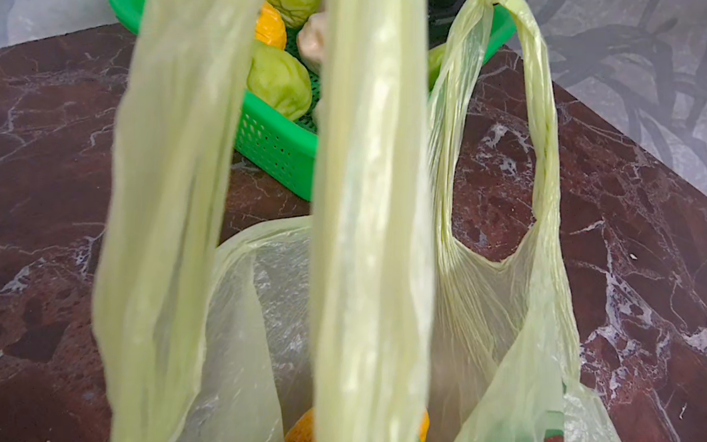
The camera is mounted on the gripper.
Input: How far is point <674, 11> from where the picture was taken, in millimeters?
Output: about 556 millimeters
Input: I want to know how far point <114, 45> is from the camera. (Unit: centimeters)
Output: about 46.5 centimeters
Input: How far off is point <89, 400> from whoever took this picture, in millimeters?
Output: about 278 millimeters
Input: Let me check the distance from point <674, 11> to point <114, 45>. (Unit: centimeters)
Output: about 66.7 centimeters
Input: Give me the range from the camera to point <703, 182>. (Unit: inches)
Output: about 23.9 inches
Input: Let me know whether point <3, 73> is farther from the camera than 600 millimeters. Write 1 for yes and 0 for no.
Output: 0
